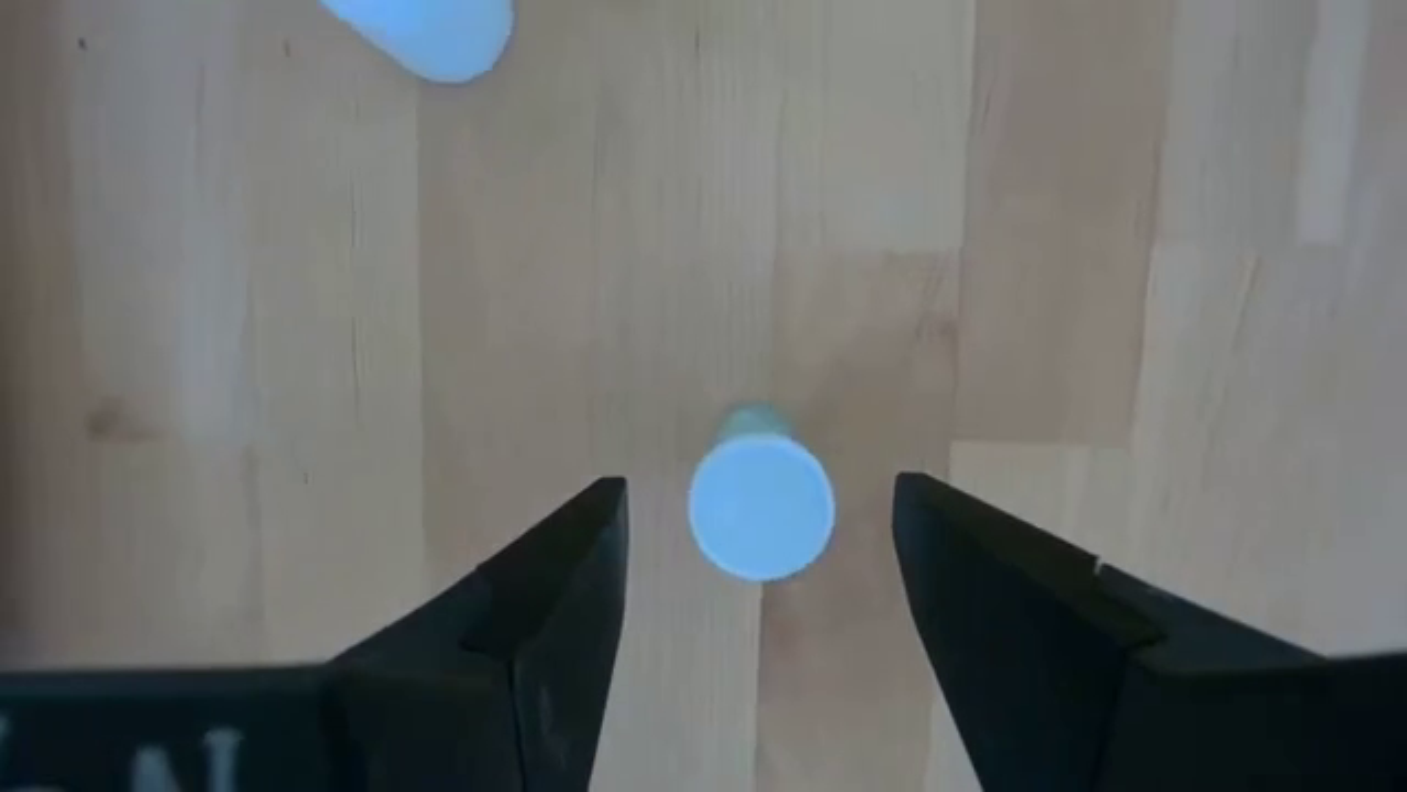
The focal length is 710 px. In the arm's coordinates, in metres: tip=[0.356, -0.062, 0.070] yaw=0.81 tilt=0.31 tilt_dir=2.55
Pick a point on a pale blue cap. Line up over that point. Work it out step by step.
Pale blue cap: pixel (759, 491)
Going straight down, the gripper lands at: (765, 493)
Gap right in the image ≈ -0.001 m
Gap up in the image ≈ 0.001 m
Image right, in the arm's axes = (cos(yaw), sin(yaw)) = (cos(0.81), sin(0.81)) = (0.689, 0.724)
Image up, in the arm's axes = (-sin(yaw), cos(yaw)) = (-0.724, 0.689)
Move = gap right · image right + gap up · image up = -0.001 · (0.689, 0.724) + 0.001 · (-0.724, 0.689) = (-0.001, 0.000) m
Target = tip + move = (0.356, -0.062) + (-0.001, 0.000) = (0.355, -0.062) m
Length of the move = √((-0.001)² + 0.000²) = 0.001 m
Lined up already (within 0.02 m)? 0.001 < 0.02, so yes
